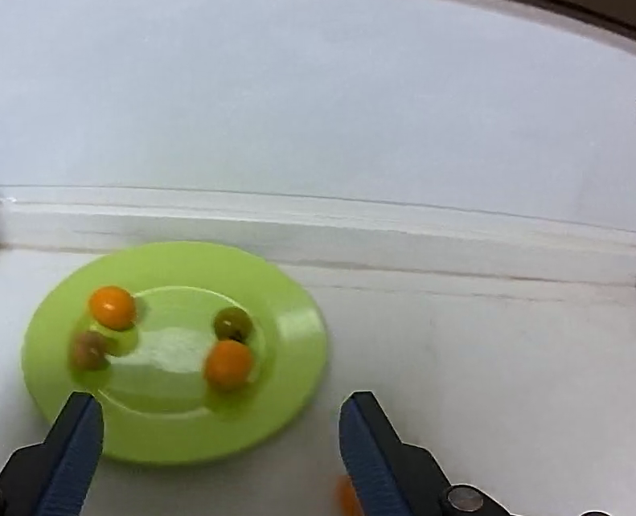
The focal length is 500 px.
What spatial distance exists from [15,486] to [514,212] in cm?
47.1

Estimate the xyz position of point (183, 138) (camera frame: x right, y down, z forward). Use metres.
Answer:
(-0.110, -0.101, 0.397)

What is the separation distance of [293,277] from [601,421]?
302 millimetres

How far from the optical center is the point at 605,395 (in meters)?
0.37

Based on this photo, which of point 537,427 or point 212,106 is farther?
point 212,106

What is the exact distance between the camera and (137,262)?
0.41 metres

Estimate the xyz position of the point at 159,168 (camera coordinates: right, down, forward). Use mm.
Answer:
(-136, -79, 412)

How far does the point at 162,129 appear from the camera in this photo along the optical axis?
39.0cm

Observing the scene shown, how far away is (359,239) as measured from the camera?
450 millimetres

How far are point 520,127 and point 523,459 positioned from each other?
272 mm

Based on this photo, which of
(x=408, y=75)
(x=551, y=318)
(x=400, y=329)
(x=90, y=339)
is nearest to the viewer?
(x=90, y=339)

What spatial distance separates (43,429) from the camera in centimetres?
27.9

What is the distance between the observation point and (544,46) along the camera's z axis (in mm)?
363

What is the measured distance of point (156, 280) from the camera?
401 mm

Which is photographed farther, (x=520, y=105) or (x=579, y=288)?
(x=579, y=288)

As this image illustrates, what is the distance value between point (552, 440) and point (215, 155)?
1.172ft

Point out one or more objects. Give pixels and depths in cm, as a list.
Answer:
- lime green plate [294, 381]: 32.8 cm

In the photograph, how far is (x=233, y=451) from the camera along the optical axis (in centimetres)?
27.6
